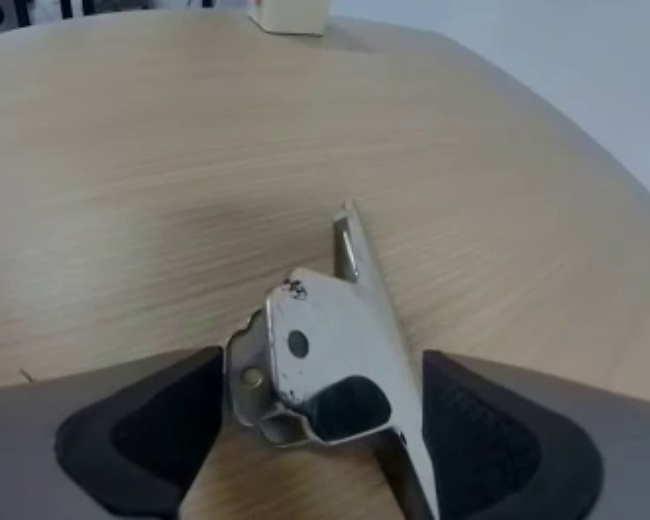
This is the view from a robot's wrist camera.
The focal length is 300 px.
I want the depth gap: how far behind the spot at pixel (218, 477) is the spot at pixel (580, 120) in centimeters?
37.6 cm.
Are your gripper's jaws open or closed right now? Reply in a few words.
They are open.
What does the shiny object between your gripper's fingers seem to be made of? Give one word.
Metal
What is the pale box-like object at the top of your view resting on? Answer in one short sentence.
It is on the light wooden table.
